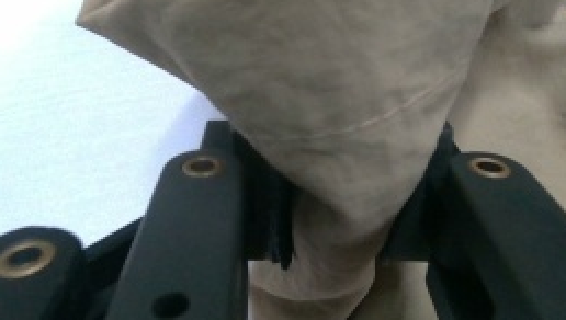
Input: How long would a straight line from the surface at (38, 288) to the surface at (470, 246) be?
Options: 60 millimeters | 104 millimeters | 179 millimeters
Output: 60 millimeters
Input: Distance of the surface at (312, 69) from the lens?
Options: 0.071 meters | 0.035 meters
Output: 0.071 meters
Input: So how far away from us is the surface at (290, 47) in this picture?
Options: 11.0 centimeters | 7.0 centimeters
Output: 7.0 centimeters
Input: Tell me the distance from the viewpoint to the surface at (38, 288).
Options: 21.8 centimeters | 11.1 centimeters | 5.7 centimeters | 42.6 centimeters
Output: 5.7 centimeters
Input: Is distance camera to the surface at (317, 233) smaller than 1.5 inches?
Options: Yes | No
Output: No
